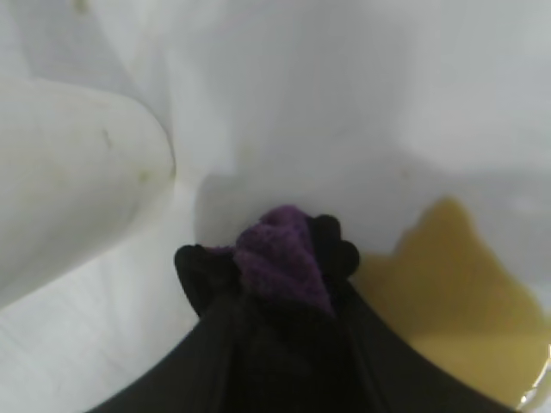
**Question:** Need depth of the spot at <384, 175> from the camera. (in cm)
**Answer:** 11.8 centimetres.

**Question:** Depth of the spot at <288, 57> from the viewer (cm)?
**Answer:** 12.2 centimetres.

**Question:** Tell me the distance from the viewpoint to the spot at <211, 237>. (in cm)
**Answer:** 13.9 centimetres.

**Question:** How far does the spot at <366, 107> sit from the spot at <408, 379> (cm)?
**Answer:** 7.0 centimetres.

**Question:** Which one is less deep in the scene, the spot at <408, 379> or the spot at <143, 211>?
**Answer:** The spot at <408, 379>.

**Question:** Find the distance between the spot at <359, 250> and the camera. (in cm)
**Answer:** 12.3 centimetres.

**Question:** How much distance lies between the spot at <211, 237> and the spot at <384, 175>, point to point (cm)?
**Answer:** 5.7 centimetres.

